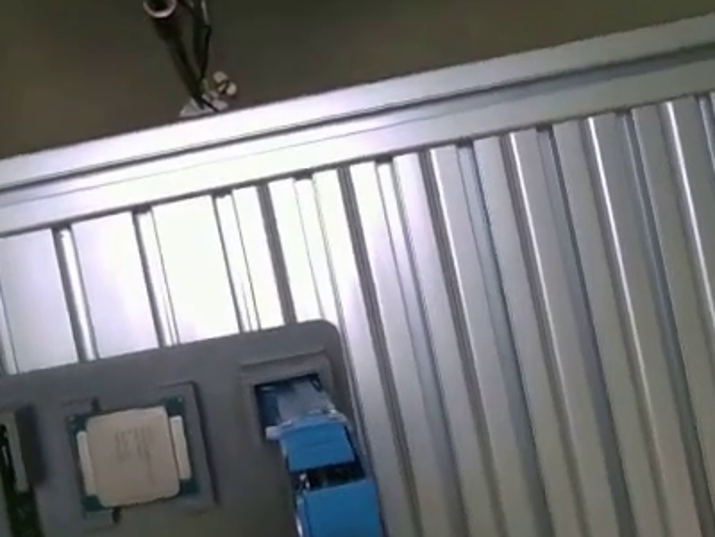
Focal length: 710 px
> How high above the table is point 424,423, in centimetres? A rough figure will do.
0
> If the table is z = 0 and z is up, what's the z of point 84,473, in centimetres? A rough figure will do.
2
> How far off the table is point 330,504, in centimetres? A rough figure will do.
16
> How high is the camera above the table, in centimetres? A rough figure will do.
34
